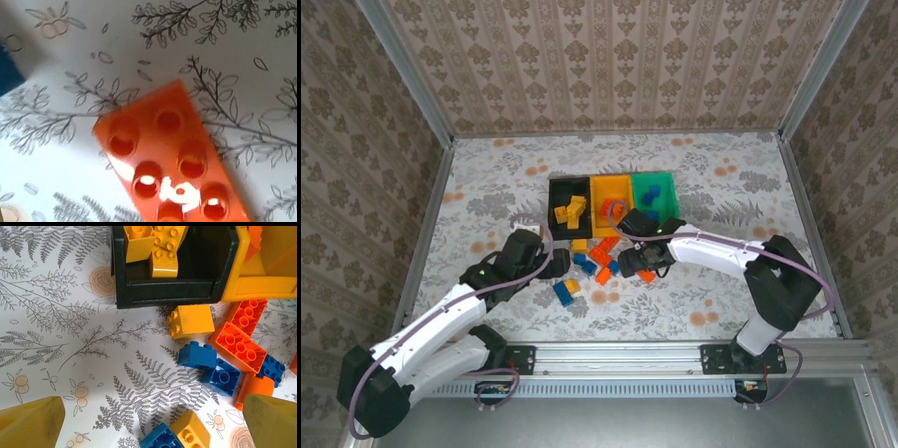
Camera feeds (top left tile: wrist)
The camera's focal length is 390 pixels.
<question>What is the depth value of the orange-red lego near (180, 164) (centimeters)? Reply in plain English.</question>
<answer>Relative to the camera, the orange-red lego near (180, 164) sits at a depth of 12.2 cm.</answer>
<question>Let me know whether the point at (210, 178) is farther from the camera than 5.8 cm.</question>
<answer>yes</answer>
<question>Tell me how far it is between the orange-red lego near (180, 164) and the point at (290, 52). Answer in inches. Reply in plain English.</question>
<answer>From the orange-red lego near (180, 164) to the point at (290, 52) it is 2.0 in.</answer>
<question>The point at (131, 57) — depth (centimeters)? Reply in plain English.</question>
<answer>The point at (131, 57) lies at roughly 12.5 cm from the camera.</answer>
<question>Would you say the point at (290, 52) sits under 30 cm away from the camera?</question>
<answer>yes</answer>
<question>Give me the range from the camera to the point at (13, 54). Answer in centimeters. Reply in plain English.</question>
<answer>In camera coordinates, the point at (13, 54) has a depth of 12.8 cm.</answer>
